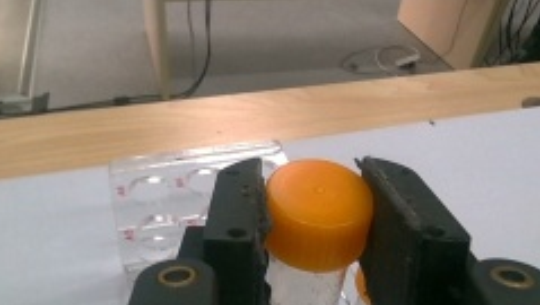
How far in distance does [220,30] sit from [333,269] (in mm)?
2047

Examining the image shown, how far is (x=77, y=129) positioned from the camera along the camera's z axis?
1.240 ft

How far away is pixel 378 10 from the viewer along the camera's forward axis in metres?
2.38

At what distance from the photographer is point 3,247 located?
257mm

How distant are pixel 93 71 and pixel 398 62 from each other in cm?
114.7

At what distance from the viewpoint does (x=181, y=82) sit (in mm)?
1700

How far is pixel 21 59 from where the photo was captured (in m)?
1.76

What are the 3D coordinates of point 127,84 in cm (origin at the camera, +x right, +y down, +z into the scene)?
(-48.3, -22.7, 167.9)

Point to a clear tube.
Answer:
(319, 215)

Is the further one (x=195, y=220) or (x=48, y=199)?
(x=48, y=199)

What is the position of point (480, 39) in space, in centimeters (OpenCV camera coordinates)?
(72.9, -38.9, 175.0)

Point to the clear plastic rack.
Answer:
[157, 188]

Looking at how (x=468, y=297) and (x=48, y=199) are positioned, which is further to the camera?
(x=48, y=199)

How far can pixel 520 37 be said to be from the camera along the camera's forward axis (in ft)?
5.74

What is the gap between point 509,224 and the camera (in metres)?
0.30

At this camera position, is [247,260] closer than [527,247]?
Yes

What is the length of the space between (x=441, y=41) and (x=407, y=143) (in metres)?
1.77

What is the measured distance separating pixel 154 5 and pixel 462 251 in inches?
60.09

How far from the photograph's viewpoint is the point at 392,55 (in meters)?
2.01
